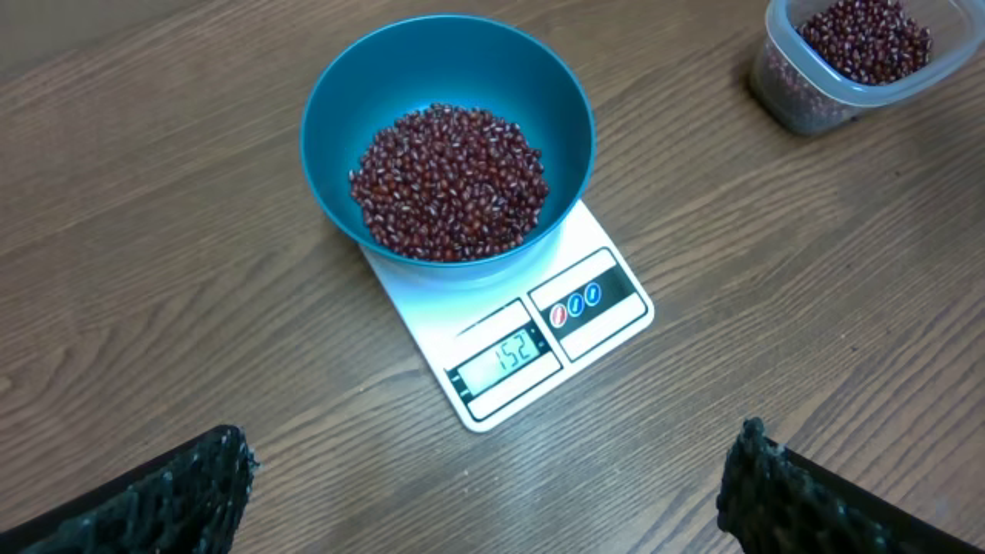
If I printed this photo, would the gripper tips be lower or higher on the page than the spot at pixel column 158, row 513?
higher
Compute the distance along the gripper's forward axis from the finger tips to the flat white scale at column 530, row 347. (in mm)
207 millimetres
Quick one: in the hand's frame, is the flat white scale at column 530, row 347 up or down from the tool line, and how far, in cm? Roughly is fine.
down 11 centimetres
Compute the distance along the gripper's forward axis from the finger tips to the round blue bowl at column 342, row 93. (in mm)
254 millimetres
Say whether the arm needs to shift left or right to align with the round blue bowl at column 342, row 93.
left
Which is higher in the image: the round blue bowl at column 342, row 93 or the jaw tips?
the round blue bowl at column 342, row 93
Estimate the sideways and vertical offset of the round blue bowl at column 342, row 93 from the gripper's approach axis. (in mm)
left 94 millimetres and up 40 millimetres
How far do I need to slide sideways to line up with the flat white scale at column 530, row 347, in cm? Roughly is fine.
right 2 centimetres
